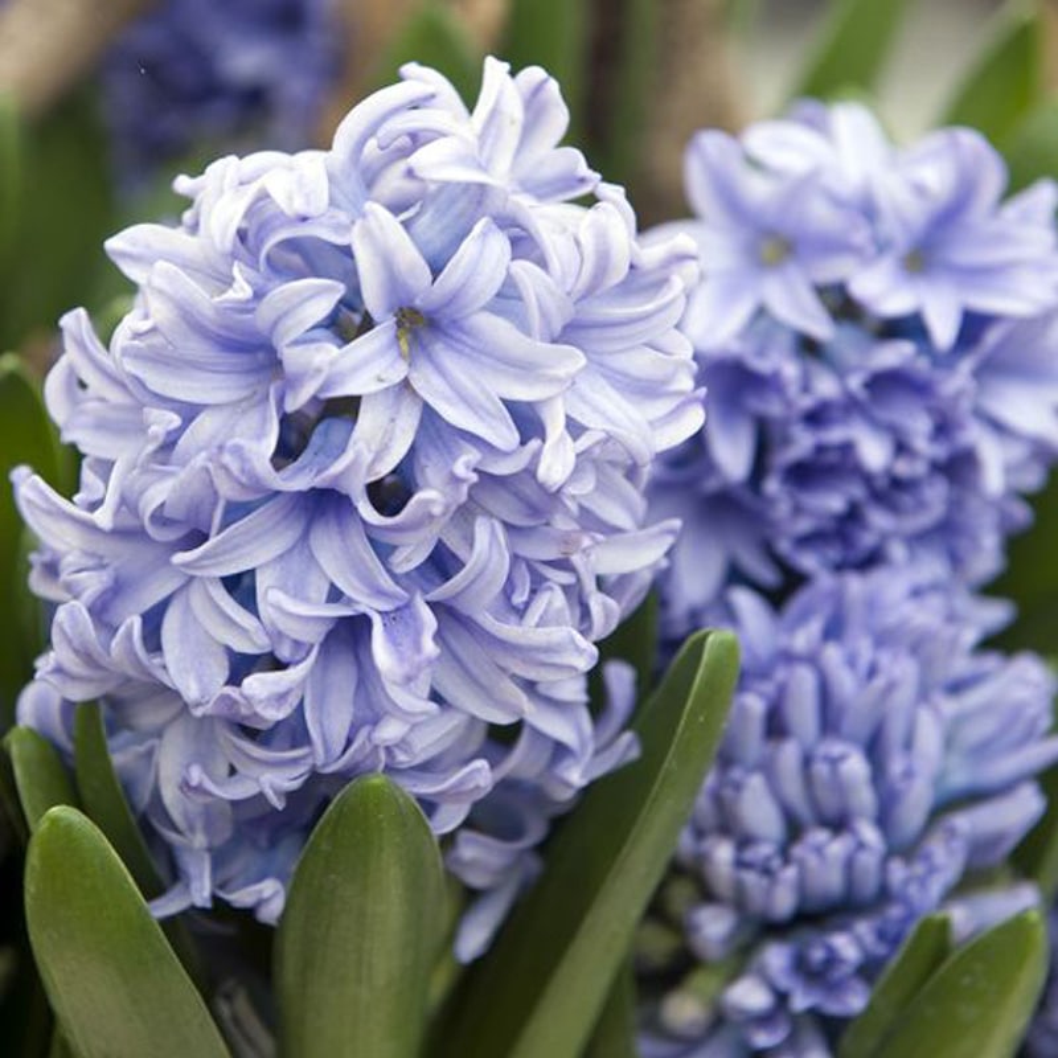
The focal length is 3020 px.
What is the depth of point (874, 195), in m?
0.472
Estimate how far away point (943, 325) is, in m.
0.459
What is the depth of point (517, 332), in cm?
36.9
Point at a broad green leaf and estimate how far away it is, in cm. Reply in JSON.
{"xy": [110, 799], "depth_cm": 39.9}
